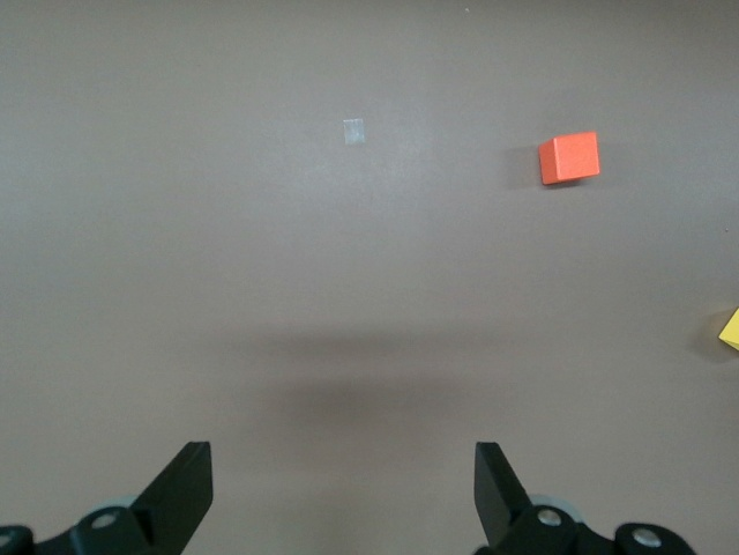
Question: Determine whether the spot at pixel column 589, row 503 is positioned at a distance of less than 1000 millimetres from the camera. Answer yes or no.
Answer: Yes.

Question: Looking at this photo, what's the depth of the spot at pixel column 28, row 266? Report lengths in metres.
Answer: About 0.563 metres.

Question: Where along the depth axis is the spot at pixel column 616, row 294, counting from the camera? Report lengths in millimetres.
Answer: About 572 millimetres.

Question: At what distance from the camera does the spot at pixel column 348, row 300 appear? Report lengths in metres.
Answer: About 0.570 metres.

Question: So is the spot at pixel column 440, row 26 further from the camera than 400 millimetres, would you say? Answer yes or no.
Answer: Yes.

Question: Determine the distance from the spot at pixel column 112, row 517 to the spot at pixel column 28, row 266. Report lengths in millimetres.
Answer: About 599 millimetres.

